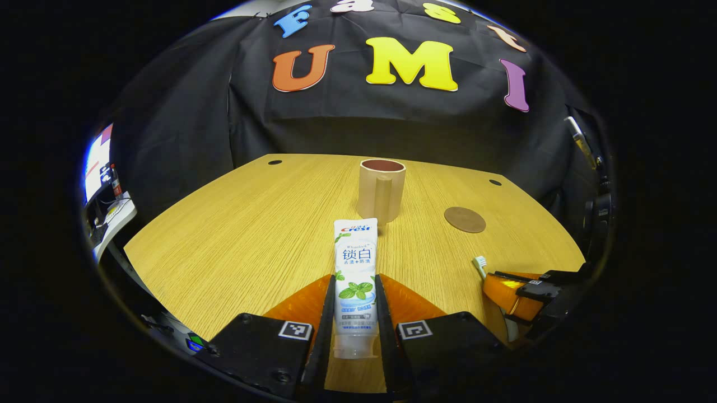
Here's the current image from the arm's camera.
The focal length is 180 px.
what is the distance from camera to the spot at pixel (438, 248) minus the distance to the spot at pixel (373, 303)
(Unit: centimetres) Format: JSON -> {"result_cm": 12.7}
What distance separates the spot at pixel (363, 315) from the spot at pixel (373, 303) (centimetres)? Format: JSON -> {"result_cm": 1.3}
The spot at pixel (466, 106) further away than the spot at pixel (402, 232)? Format: JSON -> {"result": true}
How far off is the spot at pixel (219, 178) from whoever took this picture (centimetres)? Format: JSON -> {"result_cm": 44.5}
If I drew a straight line from the spot at pixel (219, 178) to the spot at pixel (402, 232), how long would it be (centimetres)? Format: JSON -> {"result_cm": 56.0}
what is distance of the spot at pixel (363, 315) to the camera
(Unit: centimetres) Format: JSON -> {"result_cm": 10.5}
So how far is the spot at pixel (466, 106) from the spot at pixel (438, 248) (centimetres)? Format: JSON -> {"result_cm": 60.2}
